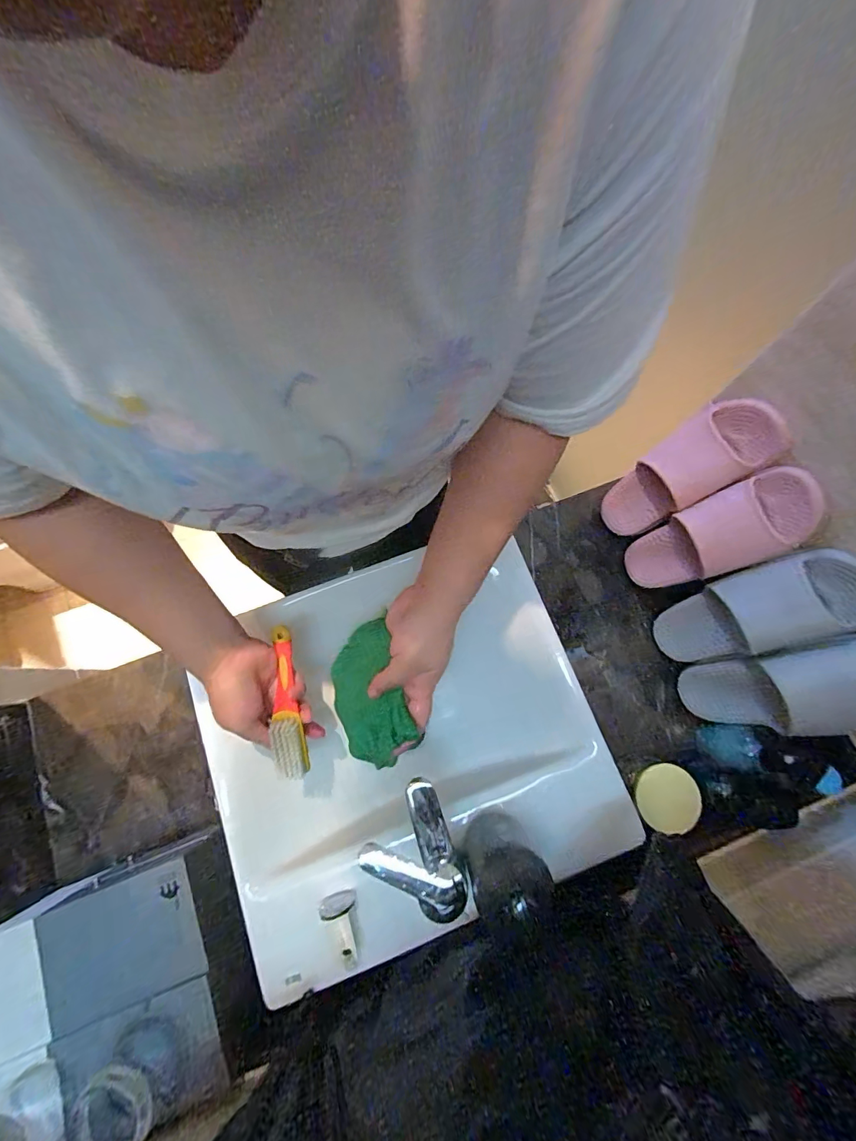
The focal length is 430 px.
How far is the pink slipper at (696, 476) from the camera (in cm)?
60.3
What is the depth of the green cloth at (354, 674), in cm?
42.3
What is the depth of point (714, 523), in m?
0.554
